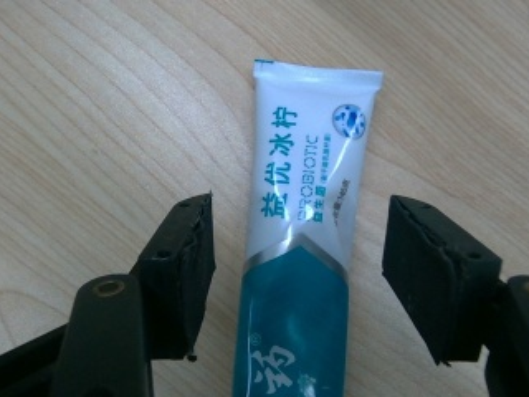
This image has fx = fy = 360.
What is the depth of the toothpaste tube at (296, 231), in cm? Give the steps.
Real span: about 3.5 cm
Opposite edges: (250, 228), (353, 235)
Apparent span = sqrt((353 - 250)^2 + (235 - 228)^2) = 103 px
Depth = focal length * real span / apparent span = 360 * 3.5 / 103 = 12.2 cm
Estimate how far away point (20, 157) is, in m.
0.131
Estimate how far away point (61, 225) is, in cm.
12.8
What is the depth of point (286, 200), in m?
0.112
